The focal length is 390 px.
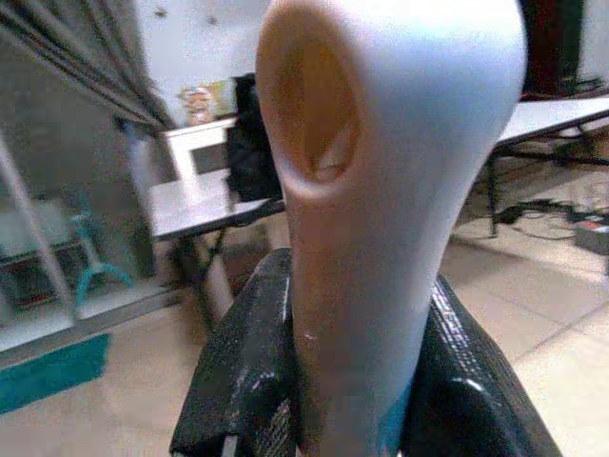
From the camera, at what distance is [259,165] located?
0.870 m

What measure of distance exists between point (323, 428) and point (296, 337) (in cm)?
1.7

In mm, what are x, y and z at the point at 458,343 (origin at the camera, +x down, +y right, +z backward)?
(17, 23, -61)

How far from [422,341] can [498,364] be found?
12 millimetres

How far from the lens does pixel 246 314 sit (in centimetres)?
6.6

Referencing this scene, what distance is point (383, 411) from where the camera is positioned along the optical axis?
63 millimetres

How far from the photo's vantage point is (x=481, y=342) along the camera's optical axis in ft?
0.205

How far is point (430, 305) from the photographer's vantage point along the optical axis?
6.6 centimetres

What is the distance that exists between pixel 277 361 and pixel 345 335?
1.1 cm

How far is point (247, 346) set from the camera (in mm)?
60

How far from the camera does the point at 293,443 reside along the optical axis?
7.7 cm

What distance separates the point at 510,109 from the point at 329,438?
60 millimetres

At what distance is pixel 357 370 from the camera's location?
0.059 meters

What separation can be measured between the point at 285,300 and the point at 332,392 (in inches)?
0.65

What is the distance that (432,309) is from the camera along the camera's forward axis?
6.5cm

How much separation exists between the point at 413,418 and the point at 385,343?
17 millimetres

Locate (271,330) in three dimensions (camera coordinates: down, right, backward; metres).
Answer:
(0.016, -0.006, -0.062)

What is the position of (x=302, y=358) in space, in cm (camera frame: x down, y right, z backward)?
(2.0, -0.1, -6.2)
